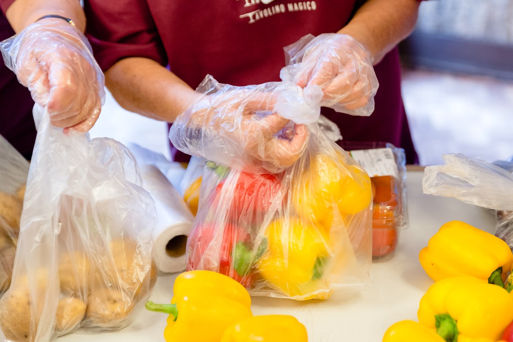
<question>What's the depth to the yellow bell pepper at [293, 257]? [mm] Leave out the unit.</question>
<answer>1020</answer>
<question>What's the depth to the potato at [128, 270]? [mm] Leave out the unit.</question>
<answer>1027</answer>
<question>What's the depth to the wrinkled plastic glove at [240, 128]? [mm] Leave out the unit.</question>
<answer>1024</answer>
